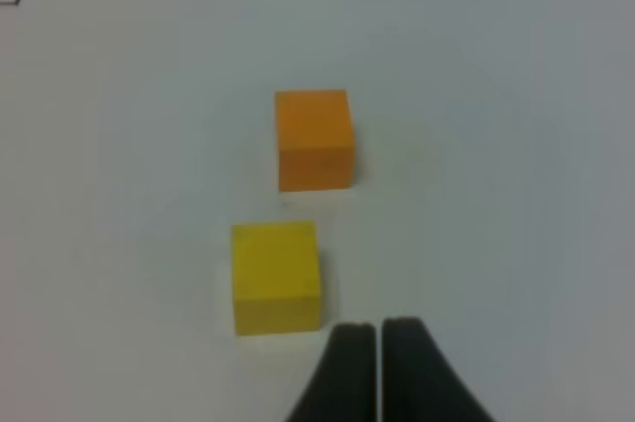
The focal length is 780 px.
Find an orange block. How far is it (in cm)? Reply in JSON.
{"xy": [315, 132], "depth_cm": 41.3}
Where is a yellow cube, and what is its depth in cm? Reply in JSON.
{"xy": [275, 269], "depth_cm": 36.0}
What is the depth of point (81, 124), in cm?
45.3
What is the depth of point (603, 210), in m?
0.45
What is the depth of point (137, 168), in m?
0.44
